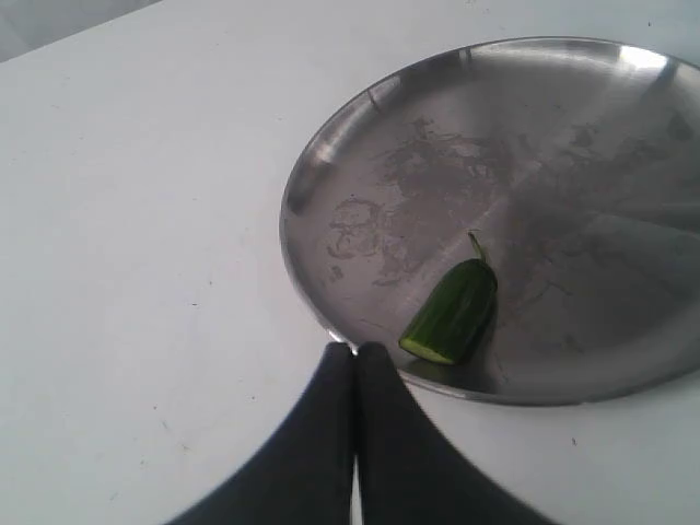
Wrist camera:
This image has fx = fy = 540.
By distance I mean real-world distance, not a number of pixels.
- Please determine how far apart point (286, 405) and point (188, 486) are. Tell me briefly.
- Between point (286, 405) and point (188, 486), the distance is 5cm.
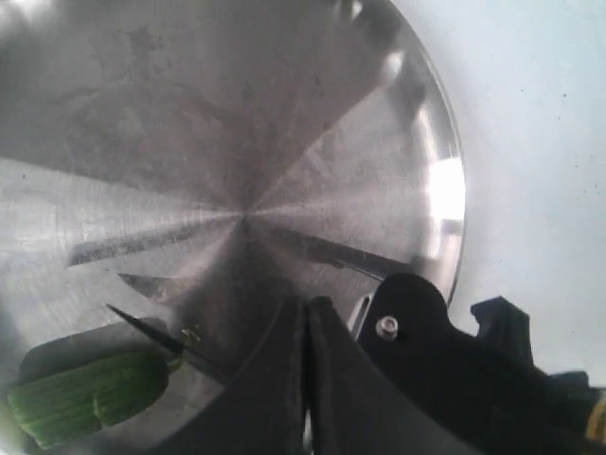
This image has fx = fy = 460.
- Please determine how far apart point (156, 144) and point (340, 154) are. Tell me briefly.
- Between point (156, 144) and point (340, 154), the distance is 9cm.
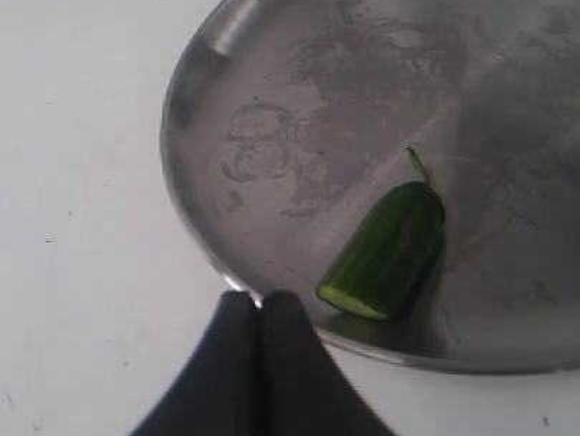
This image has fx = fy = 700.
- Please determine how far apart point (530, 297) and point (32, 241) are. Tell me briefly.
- Between point (530, 297) and point (32, 241), the distance is 19cm.
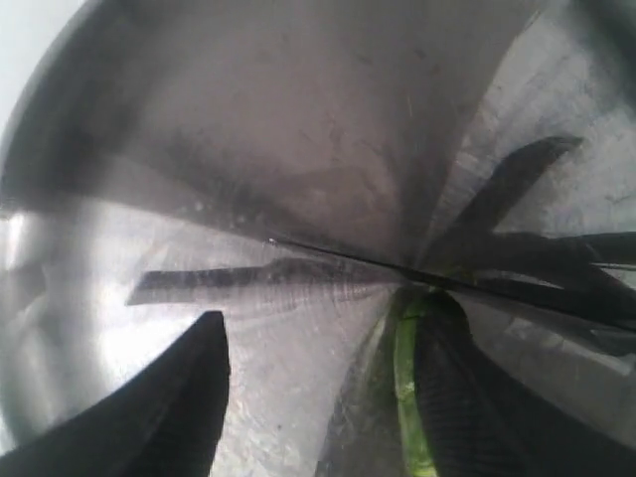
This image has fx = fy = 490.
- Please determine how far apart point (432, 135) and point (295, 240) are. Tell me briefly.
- Between point (432, 135) and point (295, 240), the distance is 6cm.
